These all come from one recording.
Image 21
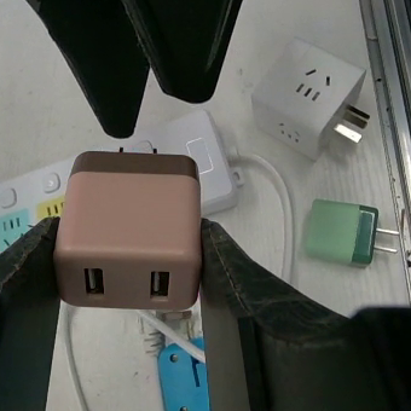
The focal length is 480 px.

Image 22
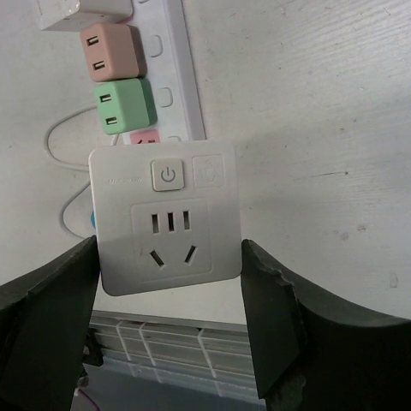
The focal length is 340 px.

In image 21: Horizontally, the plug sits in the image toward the left.
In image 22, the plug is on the left.
